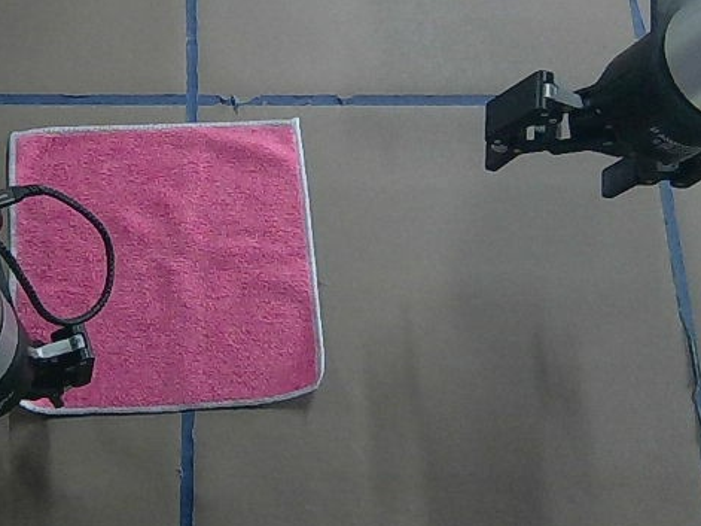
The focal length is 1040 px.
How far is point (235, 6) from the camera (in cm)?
93.4
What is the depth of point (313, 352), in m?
0.82
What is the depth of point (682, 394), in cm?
81.4
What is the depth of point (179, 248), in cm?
84.7
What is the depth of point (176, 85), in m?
0.90
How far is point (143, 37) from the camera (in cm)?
92.0
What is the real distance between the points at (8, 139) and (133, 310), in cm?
18.7
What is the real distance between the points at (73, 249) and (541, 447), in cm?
39.6
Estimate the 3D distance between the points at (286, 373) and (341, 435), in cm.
6.3
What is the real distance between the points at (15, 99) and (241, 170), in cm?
20.5
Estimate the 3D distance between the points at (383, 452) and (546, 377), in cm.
14.5
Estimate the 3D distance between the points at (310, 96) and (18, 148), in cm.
25.3
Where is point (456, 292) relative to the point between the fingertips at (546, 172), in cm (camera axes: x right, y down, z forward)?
-4.0, 9.2, 10.3
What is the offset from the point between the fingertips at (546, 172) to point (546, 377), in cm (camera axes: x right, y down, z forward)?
2.6, 15.7, 8.1
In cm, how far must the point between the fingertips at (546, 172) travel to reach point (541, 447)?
21.6
